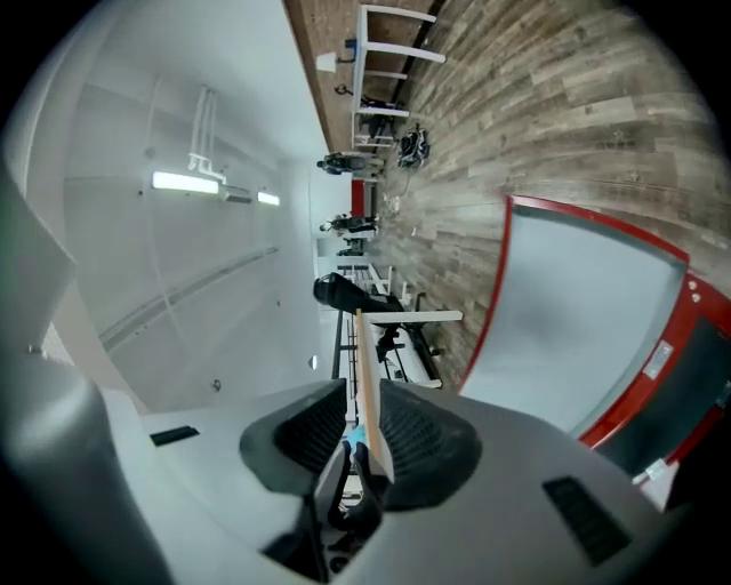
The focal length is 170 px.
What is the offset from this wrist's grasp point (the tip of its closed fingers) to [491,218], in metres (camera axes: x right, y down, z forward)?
(0.726, -0.487, 0.701)

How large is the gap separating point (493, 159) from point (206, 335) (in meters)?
4.101

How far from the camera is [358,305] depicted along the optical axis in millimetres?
1342

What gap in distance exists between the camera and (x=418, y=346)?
6.257 ft

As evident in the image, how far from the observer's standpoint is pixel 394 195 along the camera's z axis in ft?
9.116

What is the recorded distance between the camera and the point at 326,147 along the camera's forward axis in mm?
3757

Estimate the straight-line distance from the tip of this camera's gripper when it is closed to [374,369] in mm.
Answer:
610

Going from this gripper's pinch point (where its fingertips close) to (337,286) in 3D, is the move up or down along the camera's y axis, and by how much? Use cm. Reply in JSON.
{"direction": "up", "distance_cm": 12.6}

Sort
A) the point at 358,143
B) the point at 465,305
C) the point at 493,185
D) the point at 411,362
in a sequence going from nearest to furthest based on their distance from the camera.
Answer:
the point at 493,185 → the point at 465,305 → the point at 411,362 → the point at 358,143

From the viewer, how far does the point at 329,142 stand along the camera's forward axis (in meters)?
3.562

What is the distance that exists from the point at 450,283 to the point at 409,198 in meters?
1.449

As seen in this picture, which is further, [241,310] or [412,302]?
[241,310]

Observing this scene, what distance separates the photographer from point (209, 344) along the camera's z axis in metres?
2.383

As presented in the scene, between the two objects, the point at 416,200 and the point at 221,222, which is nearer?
the point at 416,200

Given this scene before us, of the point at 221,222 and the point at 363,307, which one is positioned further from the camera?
the point at 221,222

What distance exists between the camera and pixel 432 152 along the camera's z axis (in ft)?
4.388

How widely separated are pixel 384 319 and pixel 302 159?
224.38 inches

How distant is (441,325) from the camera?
145.7cm

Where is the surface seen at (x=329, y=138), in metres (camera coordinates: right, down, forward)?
(-0.876, -3.881, 3.385)

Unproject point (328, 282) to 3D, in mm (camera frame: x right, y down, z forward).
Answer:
(-290, -99, 1354)

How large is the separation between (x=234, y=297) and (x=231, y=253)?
38.57 inches

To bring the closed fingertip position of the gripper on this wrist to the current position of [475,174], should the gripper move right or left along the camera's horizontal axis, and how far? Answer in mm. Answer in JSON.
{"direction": "right", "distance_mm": 715}

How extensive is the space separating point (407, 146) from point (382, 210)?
91.63 inches

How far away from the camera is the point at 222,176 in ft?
6.289

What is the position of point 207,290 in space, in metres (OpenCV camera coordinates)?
(-2.809, -0.081, 2.461)

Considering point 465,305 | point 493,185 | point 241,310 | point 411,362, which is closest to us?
point 493,185

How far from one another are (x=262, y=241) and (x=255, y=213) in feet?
2.779
